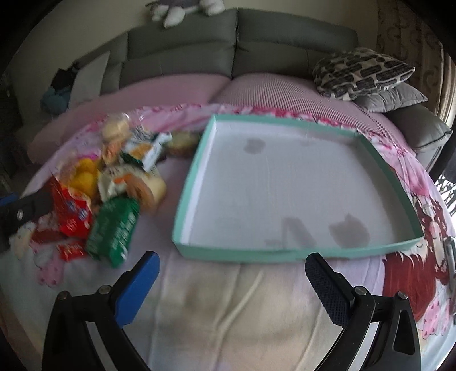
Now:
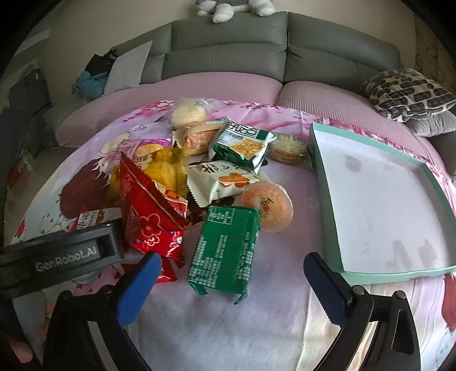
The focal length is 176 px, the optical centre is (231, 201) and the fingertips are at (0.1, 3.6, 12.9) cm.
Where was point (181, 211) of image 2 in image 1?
[82, 206]
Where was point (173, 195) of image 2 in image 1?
[80, 196]
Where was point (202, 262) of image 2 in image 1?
[93, 236]
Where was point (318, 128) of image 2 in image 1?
[221, 118]
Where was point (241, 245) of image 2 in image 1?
[115, 225]
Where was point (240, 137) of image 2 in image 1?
[138, 143]
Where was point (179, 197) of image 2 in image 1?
[84, 197]
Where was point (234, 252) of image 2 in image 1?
[110, 230]
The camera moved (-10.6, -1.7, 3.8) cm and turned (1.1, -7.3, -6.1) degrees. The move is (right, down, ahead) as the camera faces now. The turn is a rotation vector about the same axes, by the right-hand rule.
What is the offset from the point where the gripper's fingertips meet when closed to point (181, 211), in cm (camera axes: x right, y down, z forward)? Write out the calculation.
Match in image 1: (82, 206)
Lens distortion: too large to triangulate
Estimated depth ~ 11.8 cm
Right of the camera ~ -3.5 cm
Down from the camera ~ 0.7 cm
From the fingertips = (right, down, depth) - fingertips = (-3.5, 0.7, 11.8) - (0.1, 3.6, 12.9) = (-3.6, -2.9, -1.1) cm
Is that point where the fingertips would close? no
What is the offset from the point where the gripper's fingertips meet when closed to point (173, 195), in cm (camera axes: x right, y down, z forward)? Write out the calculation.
Match in image 1: (80, 196)
Lens distortion: too large to triangulate
Estimated depth ~ 12.2 cm
Right of the camera = (x - centre x) * depth / focal length = (173 - 231) * 12.2 / 176 = -4.0 cm
Down from the camera = (y - centre y) * depth / focal length = (195 - 201) * 12.2 / 176 = -0.4 cm
From the fingertips = (right, down, depth) - fingertips = (-4.0, -0.4, 12.2) - (0.1, 3.6, 12.9) = (-4.1, -4.0, -0.7) cm
Is that point where the fingertips would close? no
